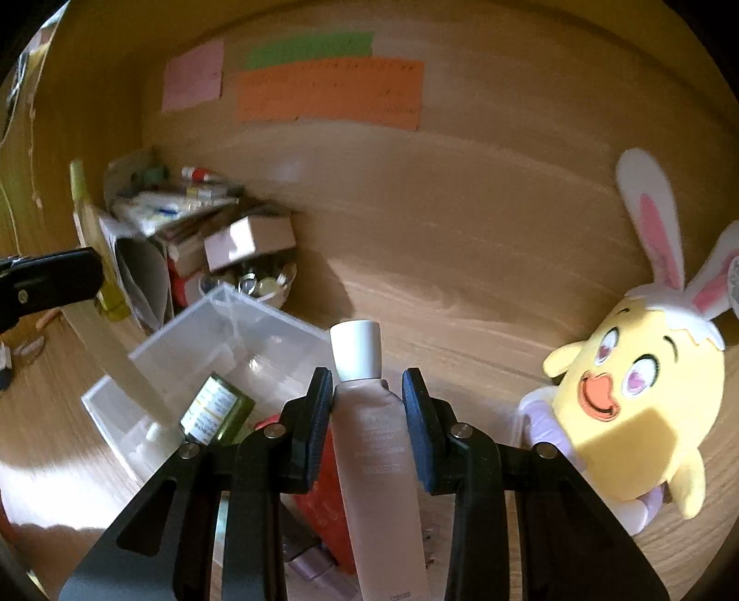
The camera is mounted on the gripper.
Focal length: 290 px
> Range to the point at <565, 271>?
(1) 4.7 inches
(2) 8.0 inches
(2) 8.0 inches
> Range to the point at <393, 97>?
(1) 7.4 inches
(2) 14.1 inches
(1) 7.4 inches
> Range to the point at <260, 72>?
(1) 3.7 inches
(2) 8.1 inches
(2) 8.1 inches
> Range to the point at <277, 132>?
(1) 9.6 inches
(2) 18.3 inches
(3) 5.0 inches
(1) 9.6 inches
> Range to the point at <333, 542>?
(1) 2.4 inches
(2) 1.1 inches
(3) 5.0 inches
(3) 5.0 inches
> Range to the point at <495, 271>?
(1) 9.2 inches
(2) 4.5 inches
(1) 9.2 inches
